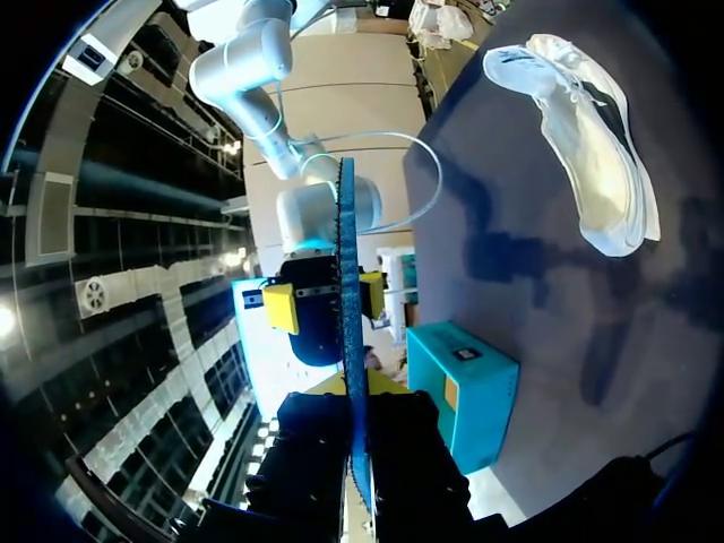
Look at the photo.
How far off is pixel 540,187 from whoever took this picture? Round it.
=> It's roughly 0.3 m from the lens.
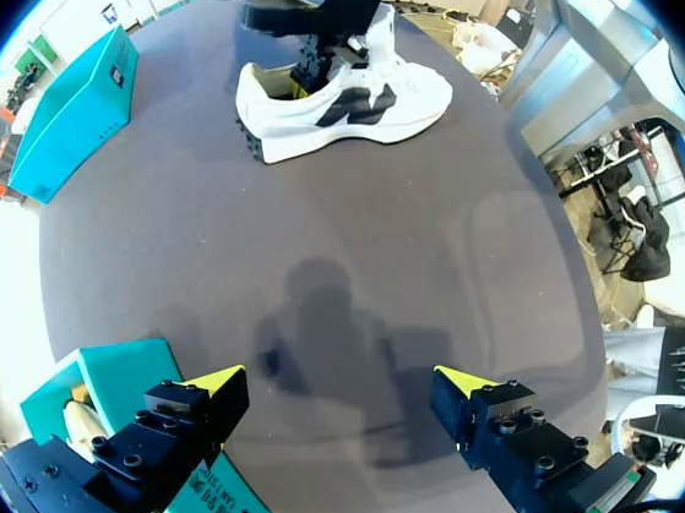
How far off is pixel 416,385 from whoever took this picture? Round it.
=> It's roughly 0.3 m from the lens.
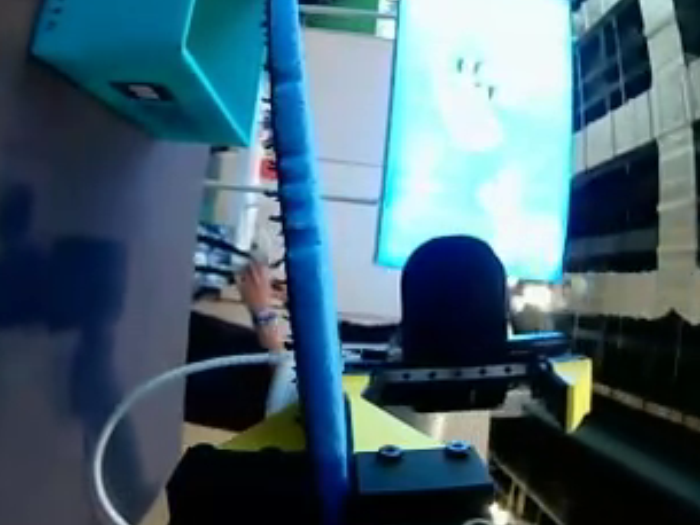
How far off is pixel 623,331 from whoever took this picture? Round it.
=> It's roughly 5.4 m from the lens.
